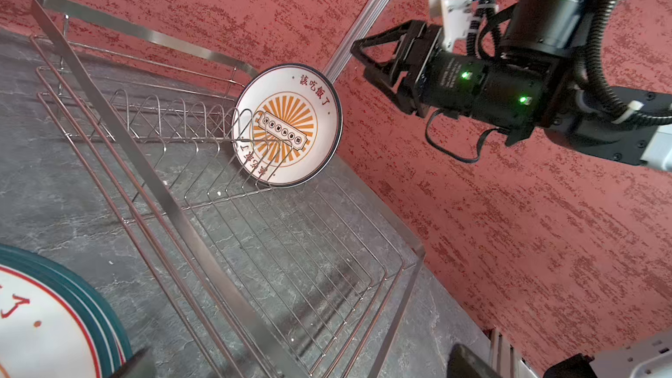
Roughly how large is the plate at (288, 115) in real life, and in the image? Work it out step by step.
Actual size ≈ 17.7 cm
Edge pixels: (286, 64), (286, 186)
Size in pixels = 186 - 64 = 122 px
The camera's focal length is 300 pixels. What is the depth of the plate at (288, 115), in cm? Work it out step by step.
Distance from the camera = focal length · actual size / size in pixels = 300 · 17.7 / 122 = 43.5 cm
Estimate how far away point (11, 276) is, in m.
0.180
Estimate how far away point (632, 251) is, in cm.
54.3
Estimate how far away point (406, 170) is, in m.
0.775
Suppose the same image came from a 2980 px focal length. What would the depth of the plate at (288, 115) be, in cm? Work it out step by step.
Distance from the camera = focal length · actual size / size in pixels = 2980 · 17.7 / 122 = 432.3 cm
